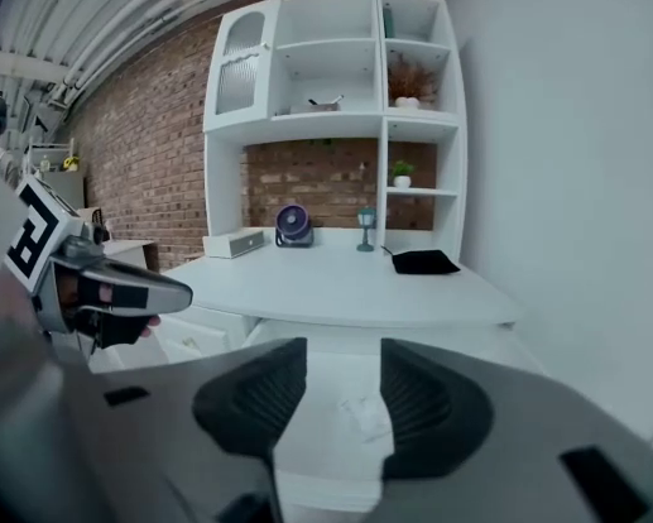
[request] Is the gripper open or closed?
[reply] It's open.
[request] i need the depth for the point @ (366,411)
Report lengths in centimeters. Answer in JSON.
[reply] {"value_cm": 27.6}
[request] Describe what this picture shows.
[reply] A gripper faces a white desk with a hutch of shelves against a brick wall, holding a small purple and black fan, a little lamp-like object, a black item and some potted plants.
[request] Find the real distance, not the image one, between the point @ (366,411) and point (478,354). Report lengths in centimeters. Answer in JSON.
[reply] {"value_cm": 27.3}
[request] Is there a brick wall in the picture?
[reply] Yes, there is.
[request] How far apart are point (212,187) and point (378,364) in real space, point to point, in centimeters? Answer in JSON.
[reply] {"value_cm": 85.8}
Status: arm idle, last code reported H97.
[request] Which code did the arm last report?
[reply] The arm last reported code H97.
